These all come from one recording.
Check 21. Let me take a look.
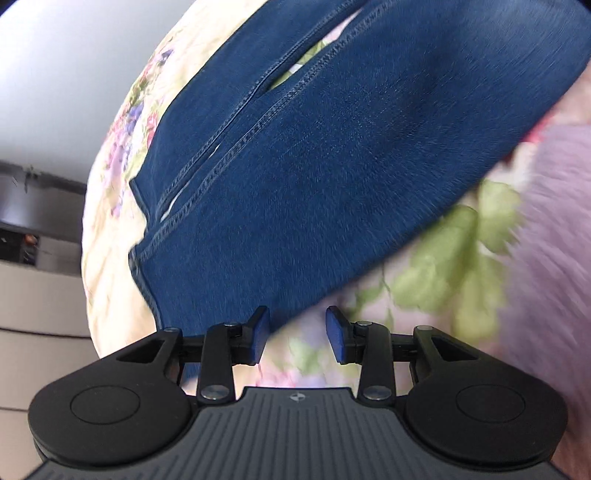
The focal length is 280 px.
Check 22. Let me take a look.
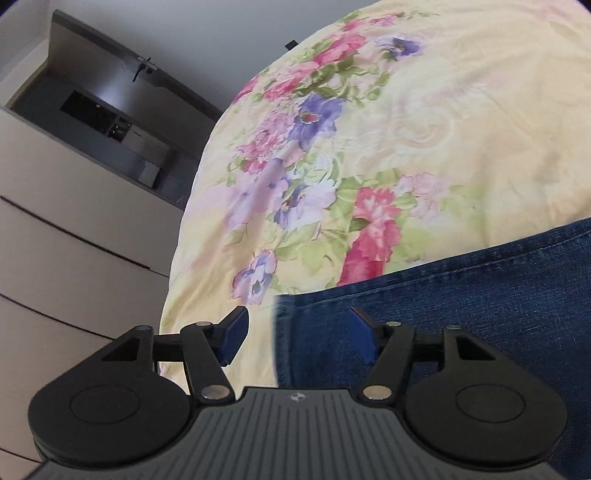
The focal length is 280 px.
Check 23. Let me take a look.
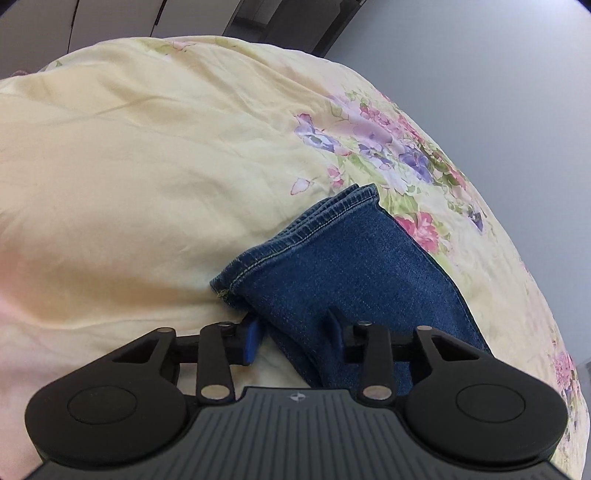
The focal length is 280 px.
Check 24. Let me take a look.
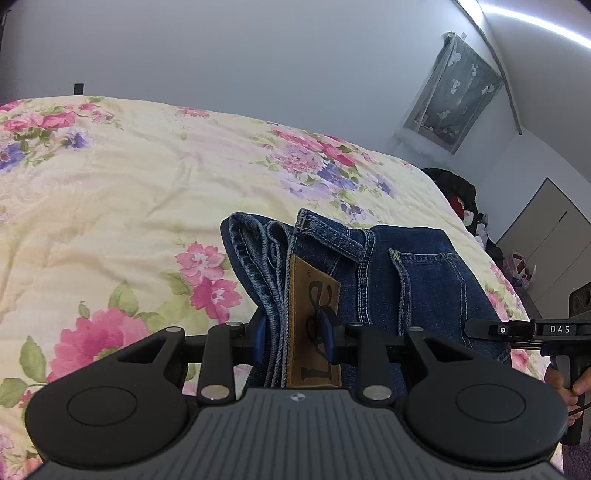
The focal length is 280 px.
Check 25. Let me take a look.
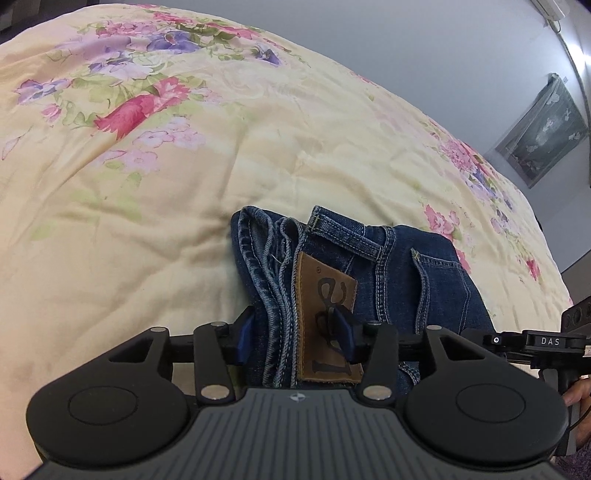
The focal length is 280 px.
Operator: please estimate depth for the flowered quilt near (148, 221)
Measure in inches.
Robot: About 5.8 inches
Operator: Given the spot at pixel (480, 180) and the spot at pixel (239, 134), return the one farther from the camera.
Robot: The spot at pixel (480, 180)
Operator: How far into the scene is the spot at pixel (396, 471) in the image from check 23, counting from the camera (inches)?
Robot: About 1.4 inches
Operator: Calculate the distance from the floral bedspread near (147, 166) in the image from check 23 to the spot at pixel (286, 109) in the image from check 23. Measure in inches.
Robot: About 7.6 inches
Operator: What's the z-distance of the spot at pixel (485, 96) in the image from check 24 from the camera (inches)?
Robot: About 77.3 inches
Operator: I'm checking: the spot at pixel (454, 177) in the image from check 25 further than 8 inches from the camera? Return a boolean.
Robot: True
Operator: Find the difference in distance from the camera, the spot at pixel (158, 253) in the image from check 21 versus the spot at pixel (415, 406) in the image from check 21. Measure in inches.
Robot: About 7.3 inches
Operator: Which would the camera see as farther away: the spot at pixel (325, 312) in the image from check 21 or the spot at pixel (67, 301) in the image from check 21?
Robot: The spot at pixel (67, 301) in the image from check 21
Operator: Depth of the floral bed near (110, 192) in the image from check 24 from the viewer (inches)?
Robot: About 14.4 inches
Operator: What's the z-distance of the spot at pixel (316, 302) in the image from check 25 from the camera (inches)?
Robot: About 5.9 inches
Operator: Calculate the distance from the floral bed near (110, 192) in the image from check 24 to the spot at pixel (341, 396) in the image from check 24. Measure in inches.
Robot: About 17.9 inches
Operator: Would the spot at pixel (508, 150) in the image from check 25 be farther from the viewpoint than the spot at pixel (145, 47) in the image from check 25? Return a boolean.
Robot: True
